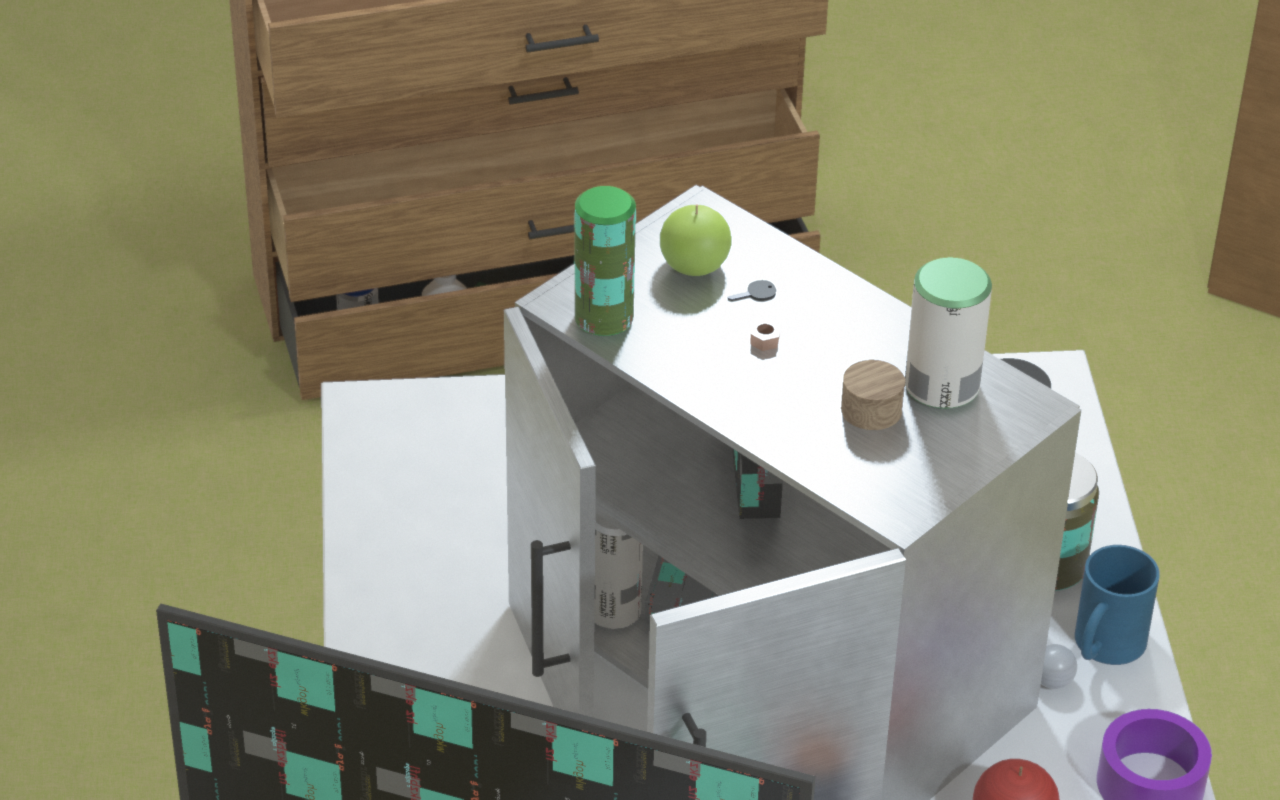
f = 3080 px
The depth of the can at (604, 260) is 2.68 metres.
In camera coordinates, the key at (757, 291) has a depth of 2.79 metres.
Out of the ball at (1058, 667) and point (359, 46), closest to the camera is the ball at (1058, 667).
